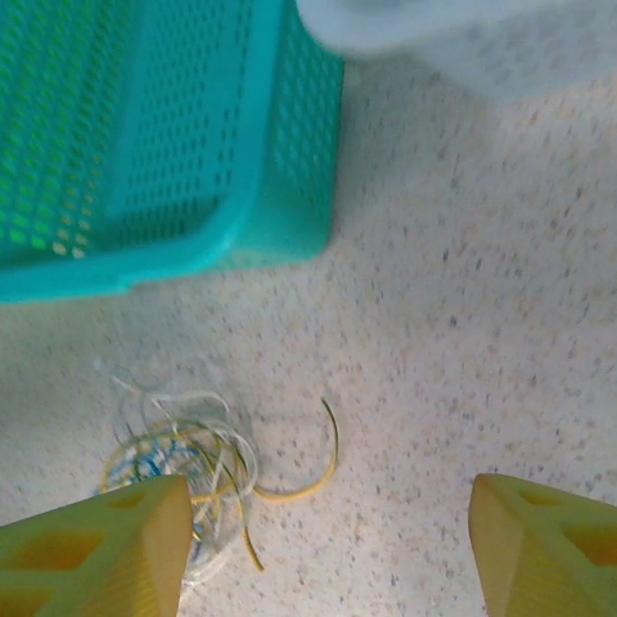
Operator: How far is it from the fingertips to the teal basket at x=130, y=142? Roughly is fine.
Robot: I estimate 36 centimetres.
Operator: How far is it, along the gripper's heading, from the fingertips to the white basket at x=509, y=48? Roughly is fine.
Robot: The white basket at x=509, y=48 is 13 centimetres ahead.
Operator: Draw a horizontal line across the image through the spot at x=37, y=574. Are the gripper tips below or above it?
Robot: In the image, the gripper tips are above the spot at x=37, y=574.
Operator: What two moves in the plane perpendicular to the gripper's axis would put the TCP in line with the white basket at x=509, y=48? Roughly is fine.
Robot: It's 6 centimetres to the right and 8 centimetres up in the gripper's frame.
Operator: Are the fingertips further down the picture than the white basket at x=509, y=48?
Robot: Yes.
